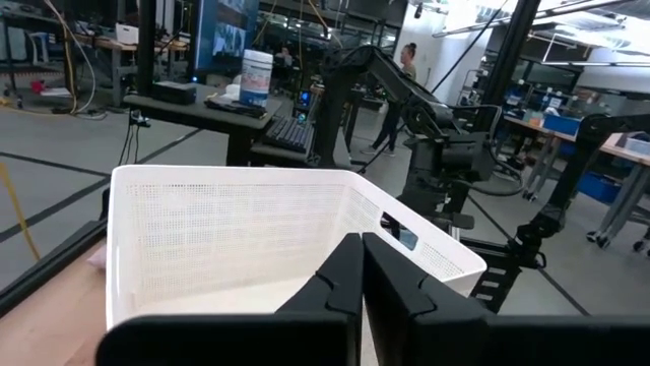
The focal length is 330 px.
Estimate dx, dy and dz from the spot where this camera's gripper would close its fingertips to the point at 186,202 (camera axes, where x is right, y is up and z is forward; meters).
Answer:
(-0.205, -0.004, 0.342)

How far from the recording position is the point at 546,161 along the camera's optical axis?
4.474 meters

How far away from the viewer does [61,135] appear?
3227 millimetres

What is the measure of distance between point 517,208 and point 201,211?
4.405m

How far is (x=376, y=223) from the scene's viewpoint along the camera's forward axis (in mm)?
525

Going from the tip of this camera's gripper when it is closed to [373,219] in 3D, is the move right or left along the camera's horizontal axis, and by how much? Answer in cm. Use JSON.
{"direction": "right", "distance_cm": 6.4}

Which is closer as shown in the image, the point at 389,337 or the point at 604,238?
the point at 389,337

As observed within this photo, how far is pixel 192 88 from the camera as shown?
3.736 feet

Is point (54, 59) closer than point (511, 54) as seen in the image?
No

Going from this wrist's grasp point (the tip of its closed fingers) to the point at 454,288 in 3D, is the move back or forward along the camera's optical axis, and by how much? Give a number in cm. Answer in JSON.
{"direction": "forward", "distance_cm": 22.6}

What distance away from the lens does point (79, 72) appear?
14.154 feet

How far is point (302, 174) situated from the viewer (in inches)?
20.97

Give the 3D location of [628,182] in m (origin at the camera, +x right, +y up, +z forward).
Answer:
(3.106, 0.040, 3.360)

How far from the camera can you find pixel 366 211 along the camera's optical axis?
545 mm

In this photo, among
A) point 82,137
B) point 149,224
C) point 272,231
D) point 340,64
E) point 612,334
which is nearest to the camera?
point 612,334

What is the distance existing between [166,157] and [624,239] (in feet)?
17.002

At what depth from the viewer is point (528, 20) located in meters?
0.669

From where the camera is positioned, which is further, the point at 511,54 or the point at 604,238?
the point at 604,238

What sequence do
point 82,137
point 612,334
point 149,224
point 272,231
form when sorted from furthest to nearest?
1. point 82,137
2. point 272,231
3. point 149,224
4. point 612,334

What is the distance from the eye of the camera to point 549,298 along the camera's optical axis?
2.340m

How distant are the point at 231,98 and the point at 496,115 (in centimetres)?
92.6

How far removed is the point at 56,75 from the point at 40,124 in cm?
150.8

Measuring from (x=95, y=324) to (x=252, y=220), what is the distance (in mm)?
248

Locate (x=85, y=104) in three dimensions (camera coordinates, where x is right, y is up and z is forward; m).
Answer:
(-3.054, 1.037, 4.108)

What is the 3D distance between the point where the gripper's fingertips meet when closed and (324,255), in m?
0.519

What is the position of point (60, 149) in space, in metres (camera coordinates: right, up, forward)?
(-2.416, 0.329, 2.941)

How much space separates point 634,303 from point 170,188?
134.69 inches
